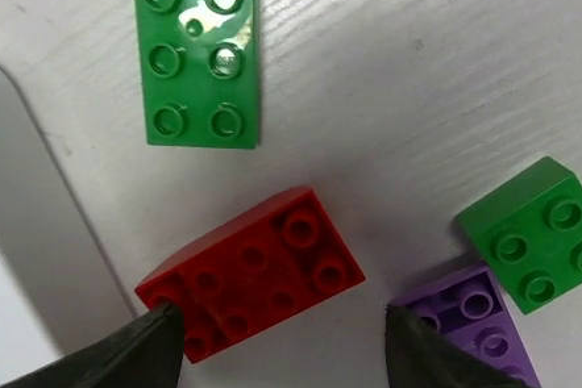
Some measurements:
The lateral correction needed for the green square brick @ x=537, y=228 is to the right.
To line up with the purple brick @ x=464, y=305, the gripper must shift right.
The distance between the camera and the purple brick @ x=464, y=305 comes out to 15 centimetres.
